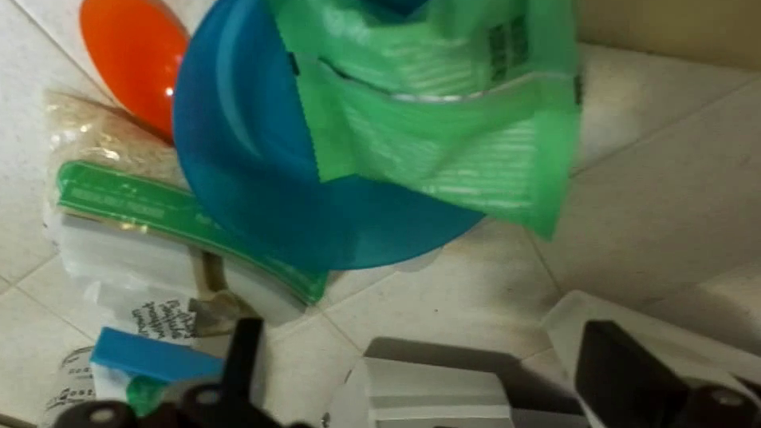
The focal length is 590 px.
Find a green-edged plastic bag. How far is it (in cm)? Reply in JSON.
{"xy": [437, 89], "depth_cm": 17.4}
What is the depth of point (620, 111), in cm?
24.5
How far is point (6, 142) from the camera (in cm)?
23.7
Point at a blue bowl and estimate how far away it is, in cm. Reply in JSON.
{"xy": [352, 222], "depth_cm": 24.2}
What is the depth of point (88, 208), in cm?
20.9
